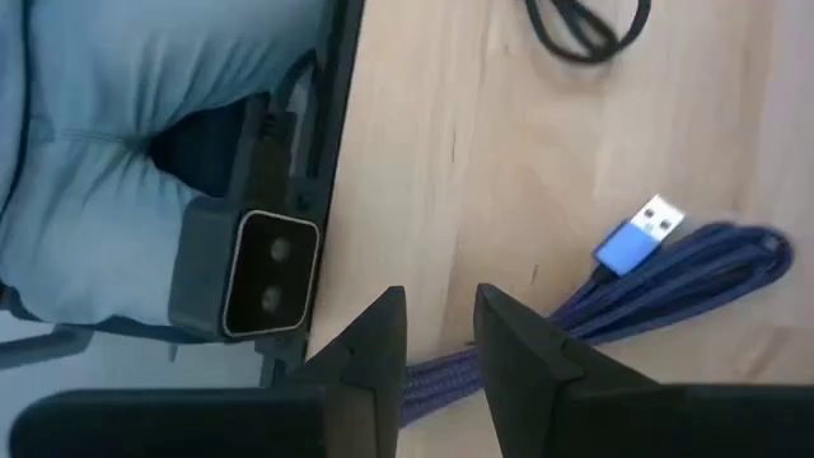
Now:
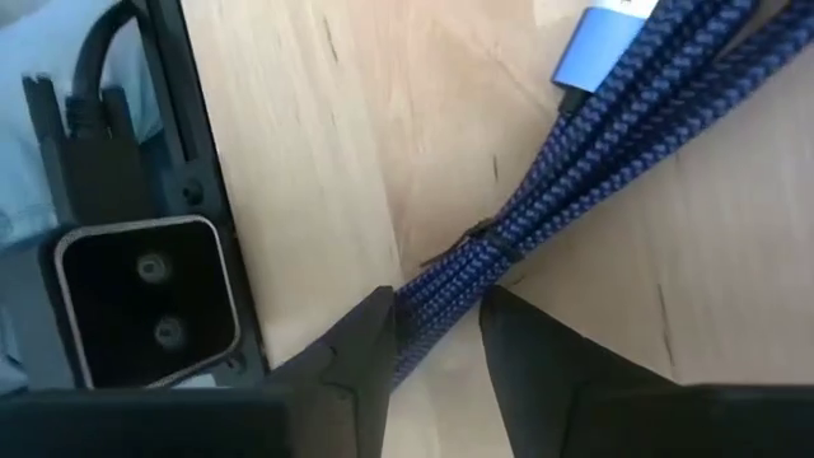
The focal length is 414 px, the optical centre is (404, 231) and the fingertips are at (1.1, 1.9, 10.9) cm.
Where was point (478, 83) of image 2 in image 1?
[544, 214]
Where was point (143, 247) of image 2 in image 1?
[280, 233]
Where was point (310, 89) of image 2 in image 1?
[426, 171]
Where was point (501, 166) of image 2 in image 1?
[540, 273]
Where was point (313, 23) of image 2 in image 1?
[445, 128]
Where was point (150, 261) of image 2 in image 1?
[280, 244]
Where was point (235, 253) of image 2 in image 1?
[318, 256]
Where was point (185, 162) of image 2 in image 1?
[309, 177]
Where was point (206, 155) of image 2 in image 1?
[326, 178]
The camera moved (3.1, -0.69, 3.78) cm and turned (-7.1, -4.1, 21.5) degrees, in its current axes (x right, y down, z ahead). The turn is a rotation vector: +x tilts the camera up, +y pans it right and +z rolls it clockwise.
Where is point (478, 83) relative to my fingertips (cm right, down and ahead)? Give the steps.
In image 1: (544, 214)
Lens distortion: small
With the camera's turn undone = (544, 214) rotated by (7.1, 4.1, -21.5) degrees = (554, 104)
Parallax in x = 554 - 478 = 76 px
Pixels from centre = 554 - 404 = 150 px
Depth = (focal length * move right - pixels from centre * move ahead) / parallax = (414 * 3.1 - 150 * 3.78) / 76 = (1283.4 - 567) / 76 = 716.4 / 76 = 9.4 cm
Right of the camera = (x - centre x) * depth / focal length = (478 - 404) * 9.4 / 414 = 1.7 cm
Down from the camera = (y - centre y) * depth / focal length = (83 - 231) * 9.4 / 414 = -3.4 cm
From the fingertips = (right, down, depth) - fingertips = (1.7, -3.4, 9.4) - (1.1, 1.9, 10.9) = (0.6, -5.3, -1.5) cm
Between the fingers? no
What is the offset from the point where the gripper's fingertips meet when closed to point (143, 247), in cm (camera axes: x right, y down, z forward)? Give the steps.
In image 1: (280, 233)
Lens distortion: small
With the camera's turn undone = (280, 233) rotated by (7.1, 4.1, -21.5) degrees = (311, 222)
Parallax in x = 311 - 143 = 168 px
Pixels from centre = 311 - 404 = -93 px
Depth = (focal length * move right - pixels from centre * move ahead) / parallax = (414 * 3.1 - (-93) * 3.78) / 168 = (1283.4 - (-351.54)) / 168 = 1634.94 / 168 = 9.7 cm
Right of the camera = (x - centre x) * depth / focal length = (143 - 404) * 9.7 / 414 = -6.1 cm
Down from the camera = (y - centre y) * depth / focal length = (247 - 231) * 9.7 / 414 = 0.4 cm
From the fingertips = (right, down, depth) - fingertips = (-6.1, 0.4, 9.7) - (1.1, 1.9, 10.9) = (-7.2, -1.5, -1.2) cm
Between the fingers? no
